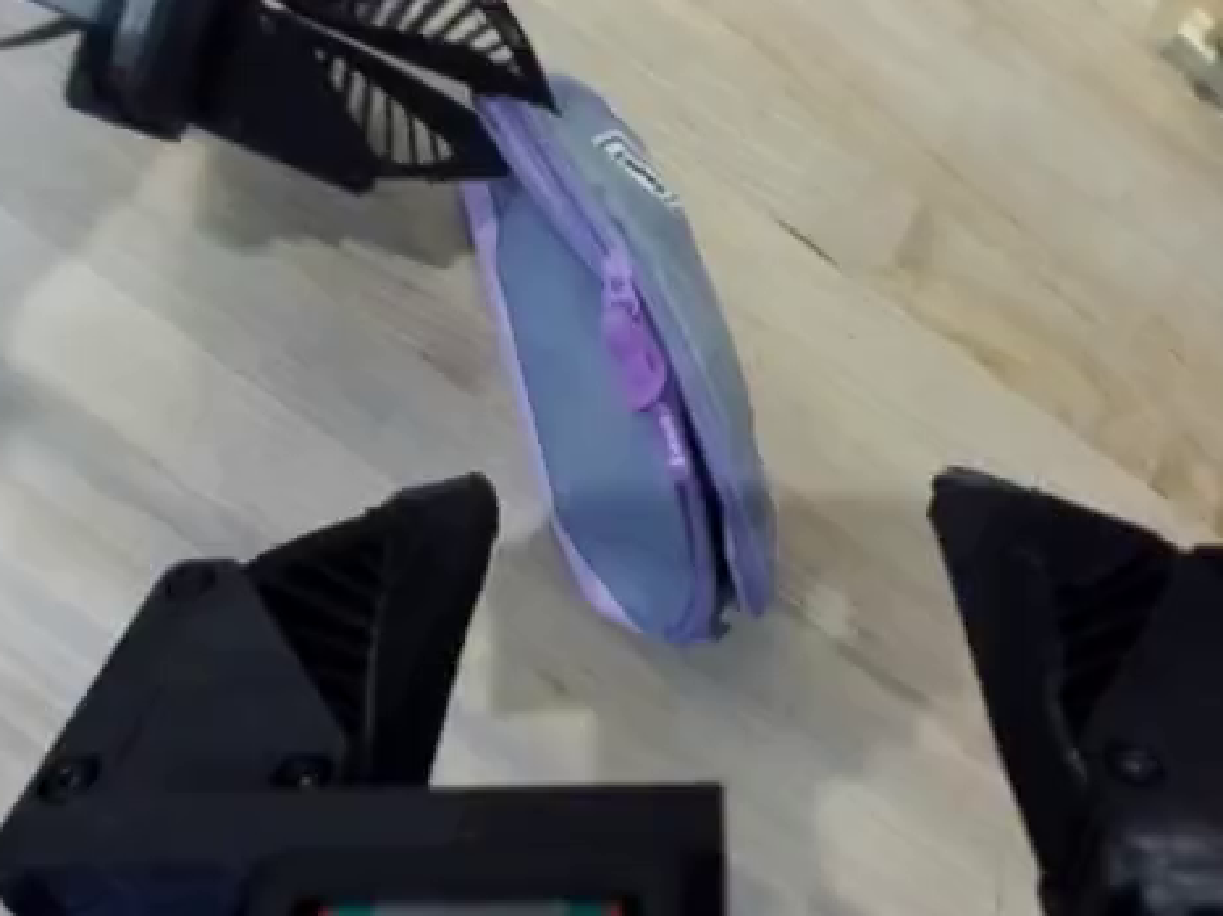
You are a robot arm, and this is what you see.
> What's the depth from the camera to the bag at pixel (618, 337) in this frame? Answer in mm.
Estimated at 300 mm.
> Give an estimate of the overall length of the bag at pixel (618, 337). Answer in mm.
About 185 mm, I think.
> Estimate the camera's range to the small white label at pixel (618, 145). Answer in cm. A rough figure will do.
Around 35 cm.
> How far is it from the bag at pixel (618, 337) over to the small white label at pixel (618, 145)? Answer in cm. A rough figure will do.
Approximately 9 cm.
